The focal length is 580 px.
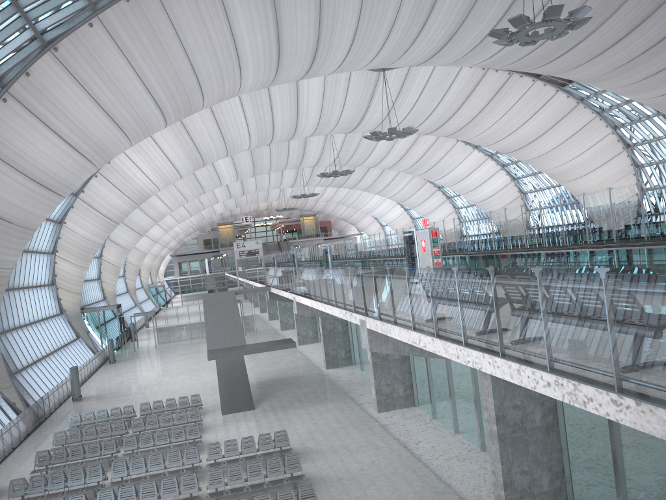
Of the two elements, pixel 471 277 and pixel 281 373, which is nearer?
pixel 471 277

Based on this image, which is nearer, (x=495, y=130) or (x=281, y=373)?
(x=281, y=373)

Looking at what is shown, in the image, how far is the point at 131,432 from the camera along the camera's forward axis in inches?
937

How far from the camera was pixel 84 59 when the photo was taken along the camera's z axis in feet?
73.8

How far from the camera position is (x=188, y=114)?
30.3 m

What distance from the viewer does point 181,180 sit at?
59805 millimetres

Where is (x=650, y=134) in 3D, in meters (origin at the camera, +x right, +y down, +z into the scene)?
(25.70, -9.36, 46.74)

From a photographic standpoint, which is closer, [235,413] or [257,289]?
[235,413]

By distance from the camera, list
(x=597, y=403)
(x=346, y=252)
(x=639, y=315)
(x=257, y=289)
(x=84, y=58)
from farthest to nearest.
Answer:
1. (x=346, y=252)
2. (x=257, y=289)
3. (x=84, y=58)
4. (x=597, y=403)
5. (x=639, y=315)

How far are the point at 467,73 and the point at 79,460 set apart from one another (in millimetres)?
36965

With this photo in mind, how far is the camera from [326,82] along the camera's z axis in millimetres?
42282

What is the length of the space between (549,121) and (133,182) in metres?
34.2

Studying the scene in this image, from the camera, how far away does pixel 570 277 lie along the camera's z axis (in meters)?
5.26

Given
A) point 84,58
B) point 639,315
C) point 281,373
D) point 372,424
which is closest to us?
point 639,315

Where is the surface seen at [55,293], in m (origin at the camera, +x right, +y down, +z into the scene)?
(-20.34, 3.17, 42.29)

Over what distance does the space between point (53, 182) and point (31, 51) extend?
23.0 feet

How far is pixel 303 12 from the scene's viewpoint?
25.6 meters

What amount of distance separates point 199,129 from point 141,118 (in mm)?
15211

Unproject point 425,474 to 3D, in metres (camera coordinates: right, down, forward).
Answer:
(2.55, 6.23, 16.00)

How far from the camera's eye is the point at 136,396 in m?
30.7

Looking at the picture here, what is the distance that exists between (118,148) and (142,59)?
604cm

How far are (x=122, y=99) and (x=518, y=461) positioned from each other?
21194 mm

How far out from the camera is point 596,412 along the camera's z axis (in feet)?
16.8
